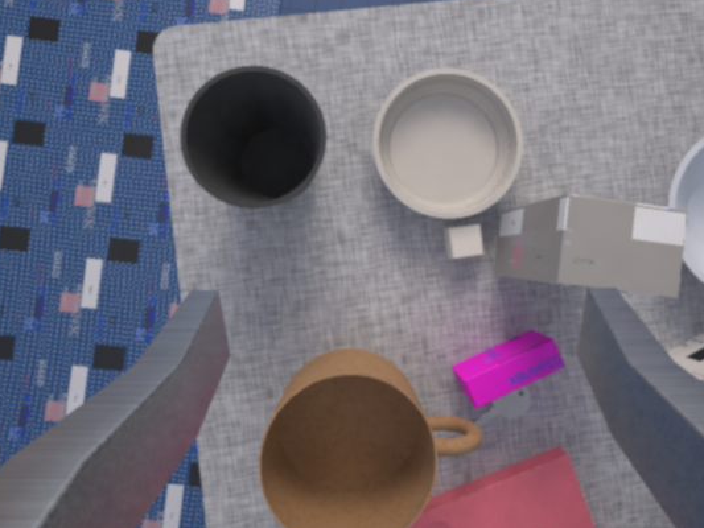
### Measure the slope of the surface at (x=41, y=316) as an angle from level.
0 degrees.

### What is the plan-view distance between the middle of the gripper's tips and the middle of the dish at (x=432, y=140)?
10.3 cm.

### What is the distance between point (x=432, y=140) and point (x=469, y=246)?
7.9 cm.

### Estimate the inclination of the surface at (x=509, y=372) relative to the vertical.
90 degrees.

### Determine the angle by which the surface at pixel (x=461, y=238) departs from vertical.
90 degrees.

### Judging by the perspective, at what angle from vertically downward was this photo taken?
1 degree.

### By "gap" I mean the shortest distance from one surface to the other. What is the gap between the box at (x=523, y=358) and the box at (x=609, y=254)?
3.5 cm.

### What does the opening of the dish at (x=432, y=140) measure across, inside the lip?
9.3 cm.

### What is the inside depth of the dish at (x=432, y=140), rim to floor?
2.2 cm.

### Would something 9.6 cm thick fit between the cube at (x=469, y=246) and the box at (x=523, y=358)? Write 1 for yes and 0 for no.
0

